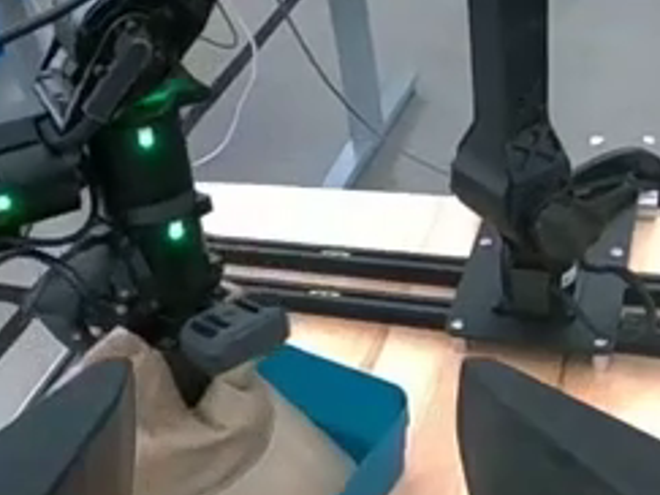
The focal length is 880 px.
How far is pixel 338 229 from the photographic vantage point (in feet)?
2.868

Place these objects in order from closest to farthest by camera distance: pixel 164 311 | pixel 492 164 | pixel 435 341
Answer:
1. pixel 164 311
2. pixel 492 164
3. pixel 435 341

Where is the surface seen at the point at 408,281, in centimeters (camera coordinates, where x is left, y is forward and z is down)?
(-6.7, 79.4, 3.0)

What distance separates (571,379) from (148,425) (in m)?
0.326

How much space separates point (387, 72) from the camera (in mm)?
2905

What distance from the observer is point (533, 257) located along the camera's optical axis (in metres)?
0.675

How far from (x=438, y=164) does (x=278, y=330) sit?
6.601ft

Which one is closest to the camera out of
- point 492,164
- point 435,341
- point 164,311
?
point 164,311

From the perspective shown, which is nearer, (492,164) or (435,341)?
(492,164)

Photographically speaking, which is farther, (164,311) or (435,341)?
(435,341)

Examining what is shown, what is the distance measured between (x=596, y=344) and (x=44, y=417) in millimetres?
646

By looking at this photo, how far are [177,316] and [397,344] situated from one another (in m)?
0.269

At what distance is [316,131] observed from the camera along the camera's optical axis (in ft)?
8.816

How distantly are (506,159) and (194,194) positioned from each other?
227 millimetres

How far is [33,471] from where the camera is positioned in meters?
0.071

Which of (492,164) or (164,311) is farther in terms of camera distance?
(492,164)

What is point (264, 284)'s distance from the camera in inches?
32.43

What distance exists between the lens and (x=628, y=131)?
2.513m

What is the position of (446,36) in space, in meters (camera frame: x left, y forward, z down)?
(-0.383, 3.045, -0.712)

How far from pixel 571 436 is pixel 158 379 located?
1.646 ft

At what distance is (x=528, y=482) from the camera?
0.089 m

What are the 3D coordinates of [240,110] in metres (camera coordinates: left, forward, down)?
(0.302, 2.885, -0.451)

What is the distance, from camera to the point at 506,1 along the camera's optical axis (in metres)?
0.550
